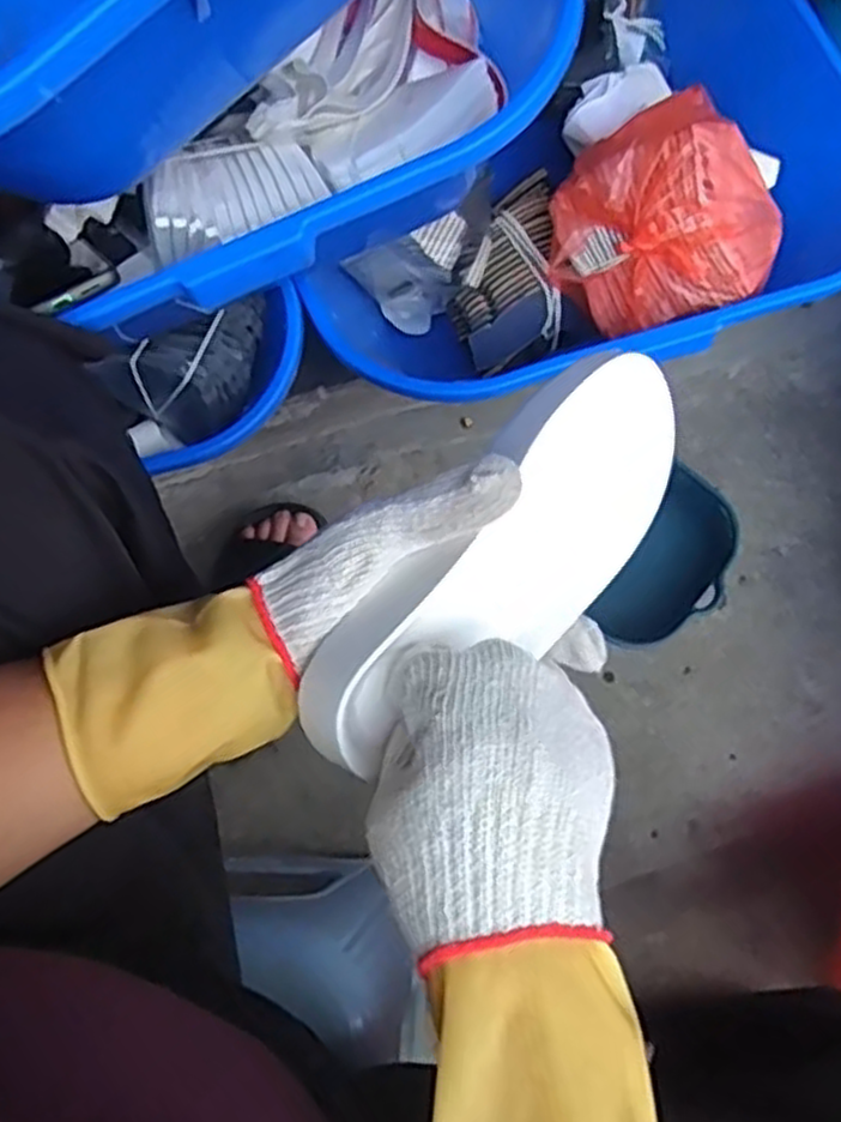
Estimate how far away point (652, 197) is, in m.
0.68
